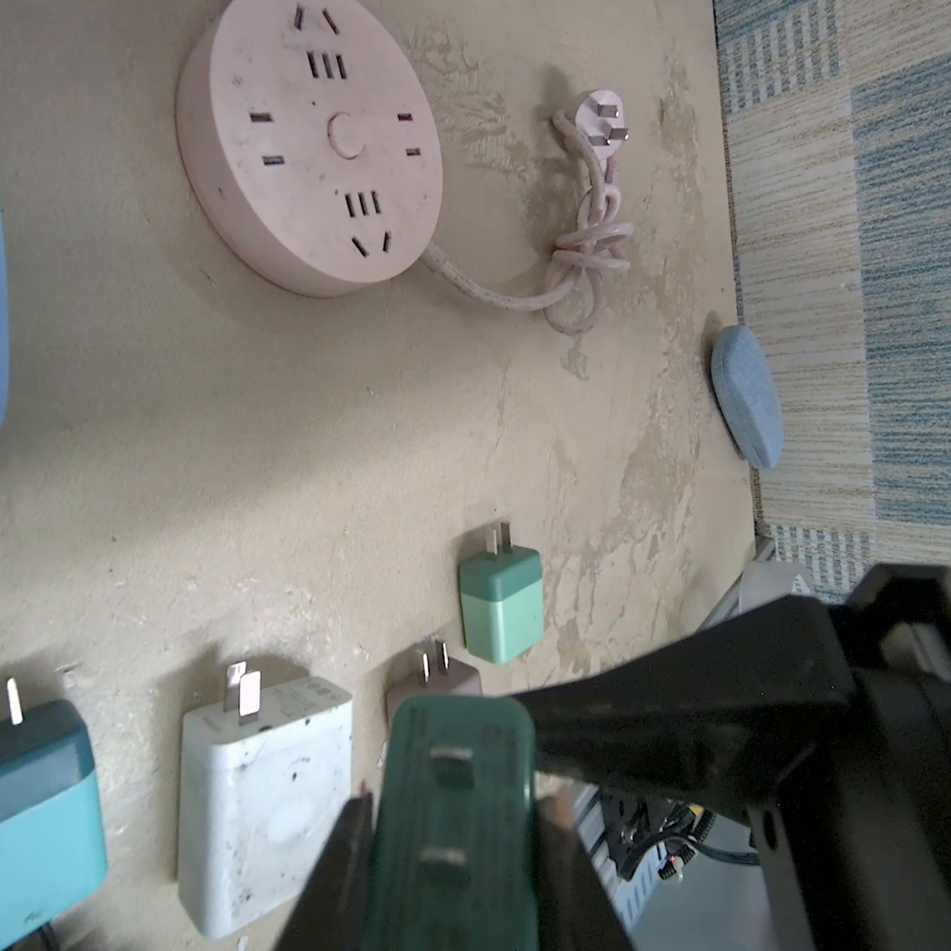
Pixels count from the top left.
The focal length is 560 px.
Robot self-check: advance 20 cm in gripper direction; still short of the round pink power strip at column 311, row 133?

no

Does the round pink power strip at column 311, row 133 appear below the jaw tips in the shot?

no

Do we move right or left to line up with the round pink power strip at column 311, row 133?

left

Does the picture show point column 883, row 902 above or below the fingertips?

below

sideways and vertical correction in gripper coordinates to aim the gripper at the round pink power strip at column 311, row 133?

5.0 cm left, 8.8 cm up

